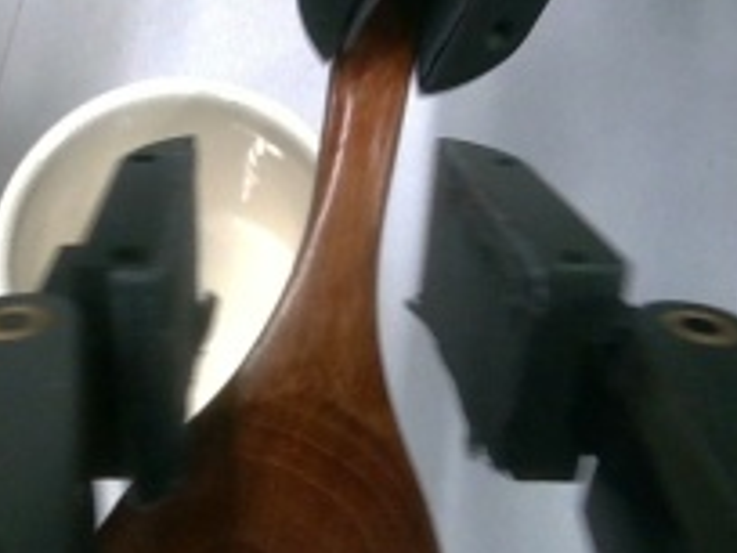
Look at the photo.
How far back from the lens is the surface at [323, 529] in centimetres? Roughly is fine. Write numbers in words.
Eight centimetres.
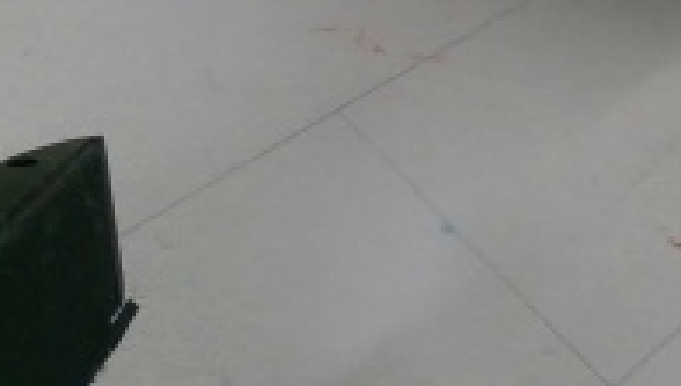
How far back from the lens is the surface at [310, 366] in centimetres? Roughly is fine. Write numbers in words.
Fifteen centimetres.
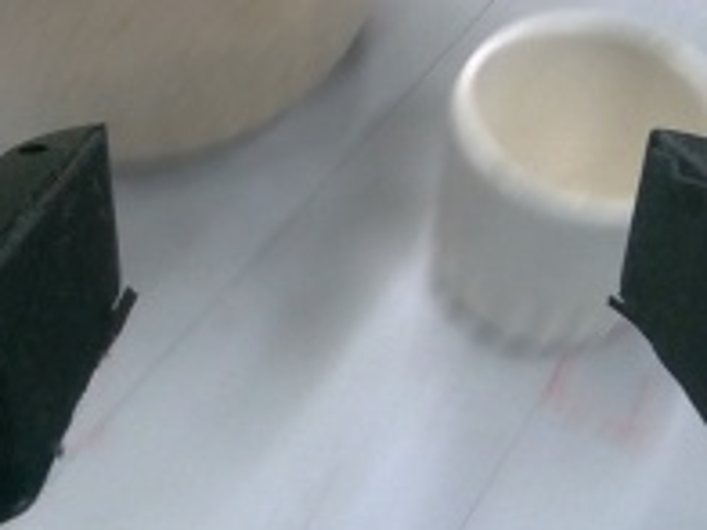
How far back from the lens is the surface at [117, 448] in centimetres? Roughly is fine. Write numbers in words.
Twenty-one centimetres.
